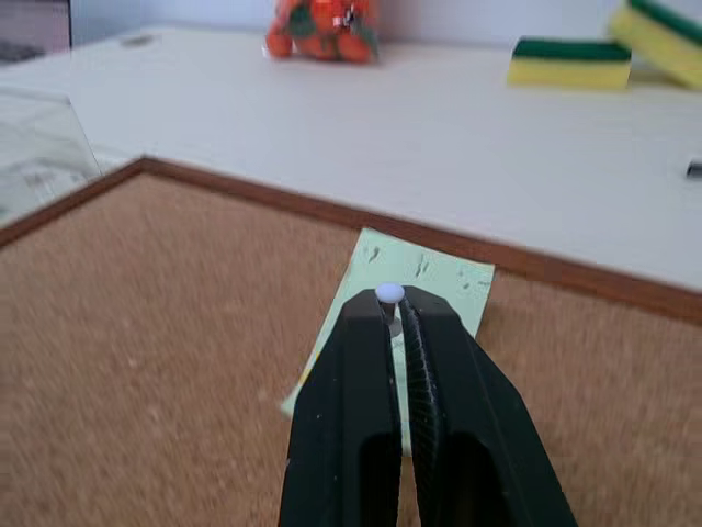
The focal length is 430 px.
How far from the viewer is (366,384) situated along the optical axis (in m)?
0.065

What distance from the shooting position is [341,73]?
464mm

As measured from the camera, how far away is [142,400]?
141 mm

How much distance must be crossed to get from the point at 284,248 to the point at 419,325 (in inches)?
5.30

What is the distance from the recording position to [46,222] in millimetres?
235

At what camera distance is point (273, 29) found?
0.510m

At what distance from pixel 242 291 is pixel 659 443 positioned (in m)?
0.151

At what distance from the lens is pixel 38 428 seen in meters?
0.135

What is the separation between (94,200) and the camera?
0.254 meters

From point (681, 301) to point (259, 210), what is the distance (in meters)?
0.192

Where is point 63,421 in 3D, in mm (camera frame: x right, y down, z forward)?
(-91, 51, 137)

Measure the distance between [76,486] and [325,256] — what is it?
12.2cm

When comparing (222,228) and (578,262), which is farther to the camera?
(222,228)

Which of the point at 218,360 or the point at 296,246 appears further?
the point at 296,246

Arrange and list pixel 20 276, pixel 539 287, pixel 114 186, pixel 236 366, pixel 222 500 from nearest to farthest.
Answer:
pixel 222 500 → pixel 236 366 → pixel 539 287 → pixel 20 276 → pixel 114 186

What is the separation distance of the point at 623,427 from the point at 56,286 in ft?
0.739

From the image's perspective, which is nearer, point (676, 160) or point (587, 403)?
point (587, 403)

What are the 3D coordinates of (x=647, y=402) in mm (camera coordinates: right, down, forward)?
(92, 42, 130)

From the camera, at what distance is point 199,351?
157 mm

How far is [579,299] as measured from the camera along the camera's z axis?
166mm

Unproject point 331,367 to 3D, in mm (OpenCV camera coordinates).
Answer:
(-2, 17, 72)

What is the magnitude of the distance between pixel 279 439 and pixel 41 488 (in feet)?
0.222

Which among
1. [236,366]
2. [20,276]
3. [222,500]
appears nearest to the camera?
[222,500]
